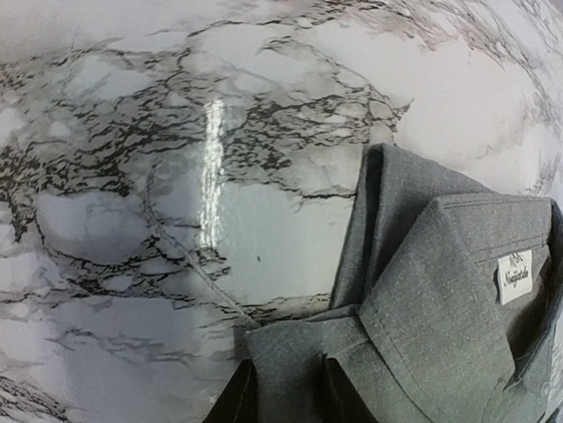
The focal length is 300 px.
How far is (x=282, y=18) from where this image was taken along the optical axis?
3.90 inches

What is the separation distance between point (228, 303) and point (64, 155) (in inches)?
2.93

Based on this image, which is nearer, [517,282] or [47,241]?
[47,241]

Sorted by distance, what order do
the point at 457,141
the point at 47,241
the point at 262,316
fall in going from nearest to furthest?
the point at 47,241 < the point at 262,316 < the point at 457,141

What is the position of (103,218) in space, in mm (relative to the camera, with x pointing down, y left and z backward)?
(0, 58, -82)

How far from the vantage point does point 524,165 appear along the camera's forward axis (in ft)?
0.554

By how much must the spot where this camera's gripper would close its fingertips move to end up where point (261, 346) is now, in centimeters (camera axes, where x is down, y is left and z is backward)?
(-0.9, 1.0, -0.2)

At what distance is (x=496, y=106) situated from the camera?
15.3 cm

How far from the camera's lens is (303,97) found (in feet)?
0.341

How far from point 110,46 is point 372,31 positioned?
0.109m

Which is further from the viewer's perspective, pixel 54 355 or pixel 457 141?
pixel 457 141

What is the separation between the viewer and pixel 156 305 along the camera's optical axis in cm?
8.9

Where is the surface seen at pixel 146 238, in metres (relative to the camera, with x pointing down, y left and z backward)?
(0.007, 0.045, -0.087)

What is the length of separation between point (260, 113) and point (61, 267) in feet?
0.282

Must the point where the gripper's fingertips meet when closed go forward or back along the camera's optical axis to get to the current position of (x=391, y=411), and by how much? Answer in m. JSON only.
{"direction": "forward", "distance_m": 0.018}

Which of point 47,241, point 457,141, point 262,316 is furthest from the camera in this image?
point 457,141

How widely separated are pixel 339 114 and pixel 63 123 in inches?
3.92

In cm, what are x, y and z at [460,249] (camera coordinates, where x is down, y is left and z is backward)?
(1.3, -6.8, -10.2)

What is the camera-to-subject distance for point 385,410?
0.362 feet

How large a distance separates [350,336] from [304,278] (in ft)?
0.095

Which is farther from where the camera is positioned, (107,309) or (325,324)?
(325,324)

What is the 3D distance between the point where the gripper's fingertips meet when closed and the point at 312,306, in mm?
27

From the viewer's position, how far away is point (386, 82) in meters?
0.117

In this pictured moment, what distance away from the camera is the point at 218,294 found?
0.096m

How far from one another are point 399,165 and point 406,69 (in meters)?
0.052

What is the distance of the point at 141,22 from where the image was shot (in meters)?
0.080

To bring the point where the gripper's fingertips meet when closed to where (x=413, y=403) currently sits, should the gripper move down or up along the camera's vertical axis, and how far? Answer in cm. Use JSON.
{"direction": "down", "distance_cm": 3.3}
